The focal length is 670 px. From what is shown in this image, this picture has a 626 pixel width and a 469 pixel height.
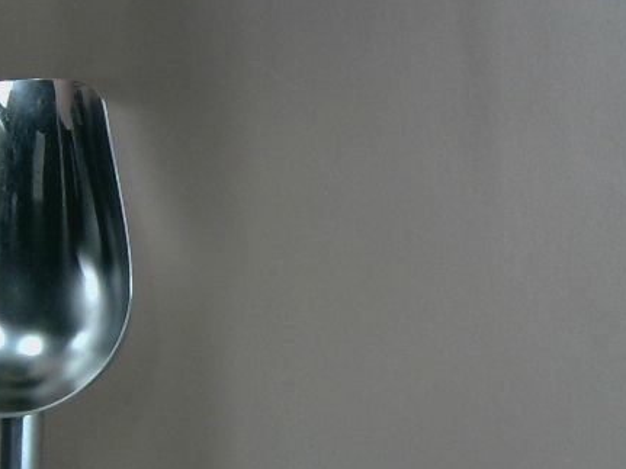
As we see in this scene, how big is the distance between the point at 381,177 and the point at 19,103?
16.7 cm

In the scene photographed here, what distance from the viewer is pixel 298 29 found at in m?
0.320

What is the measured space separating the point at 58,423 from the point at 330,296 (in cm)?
14.4

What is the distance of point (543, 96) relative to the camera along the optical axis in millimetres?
321

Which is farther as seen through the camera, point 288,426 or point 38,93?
point 288,426

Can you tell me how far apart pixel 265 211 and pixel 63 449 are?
0.151 m

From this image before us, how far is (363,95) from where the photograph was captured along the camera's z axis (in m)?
0.322

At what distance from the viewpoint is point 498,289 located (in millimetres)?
329

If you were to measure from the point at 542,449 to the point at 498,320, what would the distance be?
70 millimetres

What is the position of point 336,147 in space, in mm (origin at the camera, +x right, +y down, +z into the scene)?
(11, -42, 324)

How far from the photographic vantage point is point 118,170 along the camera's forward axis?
0.327 metres

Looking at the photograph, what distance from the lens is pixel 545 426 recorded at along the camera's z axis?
1.097 feet

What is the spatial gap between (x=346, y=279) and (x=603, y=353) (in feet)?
0.445

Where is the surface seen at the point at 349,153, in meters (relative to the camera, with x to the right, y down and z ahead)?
(0.018, -0.039, 0.324)

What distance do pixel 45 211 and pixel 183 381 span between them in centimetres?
10.2

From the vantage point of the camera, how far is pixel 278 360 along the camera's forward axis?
33.3 cm

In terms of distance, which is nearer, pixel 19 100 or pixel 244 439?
pixel 19 100

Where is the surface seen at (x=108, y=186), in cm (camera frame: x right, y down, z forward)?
(-9.2, -2.2, 31.0)

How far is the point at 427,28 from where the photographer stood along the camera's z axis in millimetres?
319

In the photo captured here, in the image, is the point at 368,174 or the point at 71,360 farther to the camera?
the point at 368,174

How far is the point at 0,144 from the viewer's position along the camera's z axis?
12.08 inches
